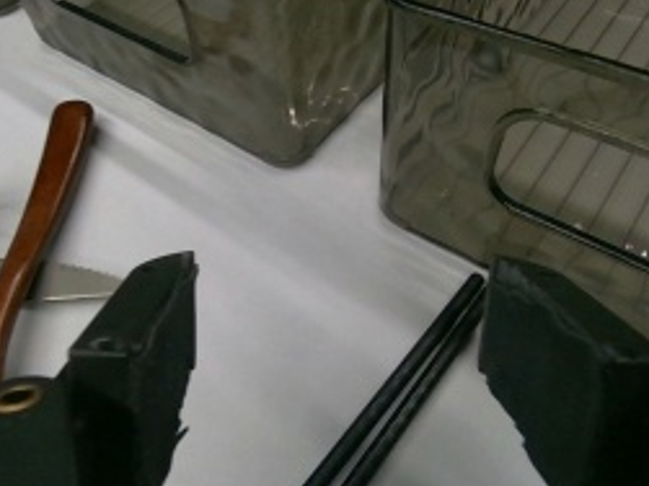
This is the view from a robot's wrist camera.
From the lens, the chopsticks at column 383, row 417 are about 0.145 m away.
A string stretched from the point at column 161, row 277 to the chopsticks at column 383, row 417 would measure 0.082 m.
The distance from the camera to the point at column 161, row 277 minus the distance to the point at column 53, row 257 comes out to -0.094 m.
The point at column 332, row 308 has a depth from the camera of 0.163 m.
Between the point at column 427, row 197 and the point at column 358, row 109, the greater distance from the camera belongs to the point at column 358, row 109.
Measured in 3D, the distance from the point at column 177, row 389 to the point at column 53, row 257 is 0.119 m.
